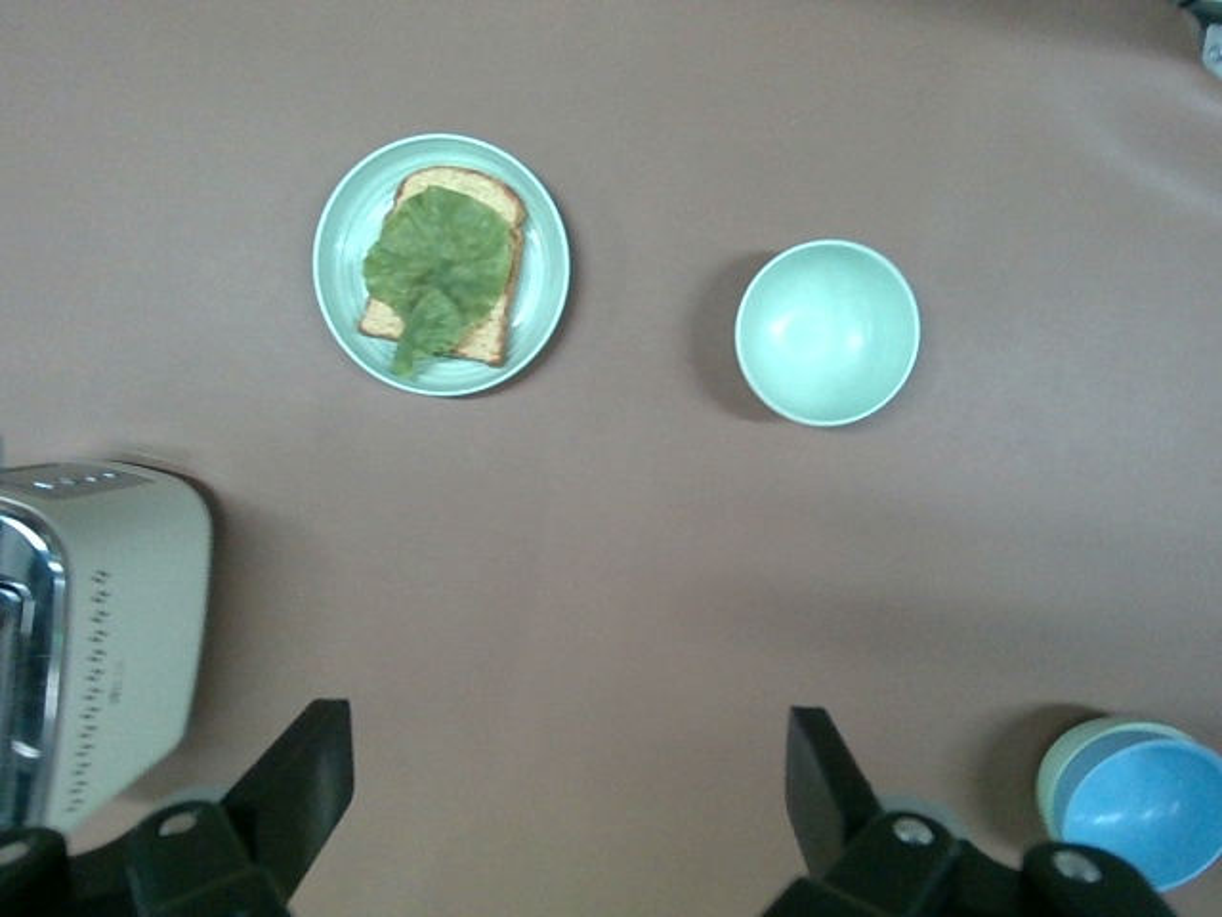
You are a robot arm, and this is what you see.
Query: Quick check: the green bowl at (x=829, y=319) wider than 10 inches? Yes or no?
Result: no
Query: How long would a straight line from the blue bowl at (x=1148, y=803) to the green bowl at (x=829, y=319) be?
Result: roughly 18.8 inches
